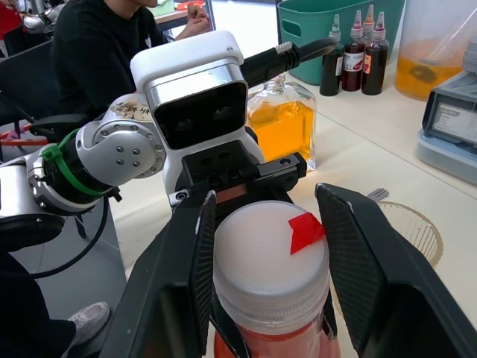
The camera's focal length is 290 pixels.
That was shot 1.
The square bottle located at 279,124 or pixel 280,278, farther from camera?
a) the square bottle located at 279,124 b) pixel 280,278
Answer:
a)
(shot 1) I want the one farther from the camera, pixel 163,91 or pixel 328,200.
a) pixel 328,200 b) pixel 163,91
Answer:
b)
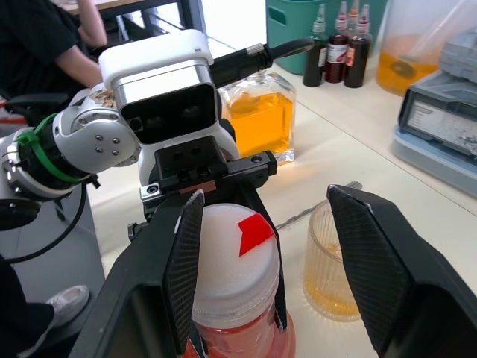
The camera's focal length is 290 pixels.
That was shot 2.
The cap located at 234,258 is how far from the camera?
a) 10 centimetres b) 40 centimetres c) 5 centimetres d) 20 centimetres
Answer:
a)
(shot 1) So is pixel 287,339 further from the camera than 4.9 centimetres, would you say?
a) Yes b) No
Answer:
a)
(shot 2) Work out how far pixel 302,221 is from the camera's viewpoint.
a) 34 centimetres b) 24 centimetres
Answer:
a)
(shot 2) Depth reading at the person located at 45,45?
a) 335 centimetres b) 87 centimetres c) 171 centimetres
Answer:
b)
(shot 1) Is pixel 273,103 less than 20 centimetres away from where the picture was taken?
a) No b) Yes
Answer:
a)
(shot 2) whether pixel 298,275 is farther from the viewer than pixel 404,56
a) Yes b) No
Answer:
b)
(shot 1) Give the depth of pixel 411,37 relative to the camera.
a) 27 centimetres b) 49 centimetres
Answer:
b)
